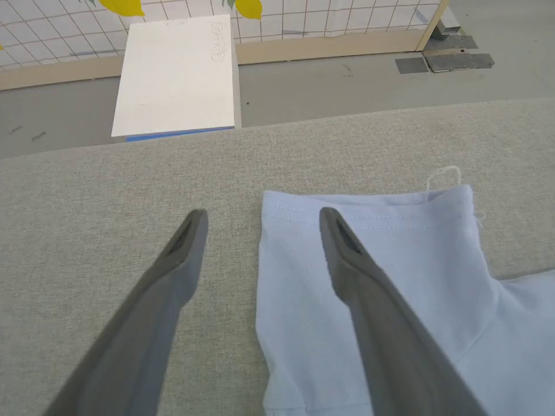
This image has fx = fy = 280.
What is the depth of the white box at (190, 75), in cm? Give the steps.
Physical span ≈ 22.7 cm
Edges: (119, 83), (237, 71)
Span in pixels = √((237 − 119)² + (83 − 71)²) = 119 px
Depth = focal length × physical span ÷ span in pixels = 280 × 22.7 ÷ 119 = 53.4 cm
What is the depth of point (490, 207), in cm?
17.5
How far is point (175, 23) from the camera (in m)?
0.584
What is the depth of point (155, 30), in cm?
58.3
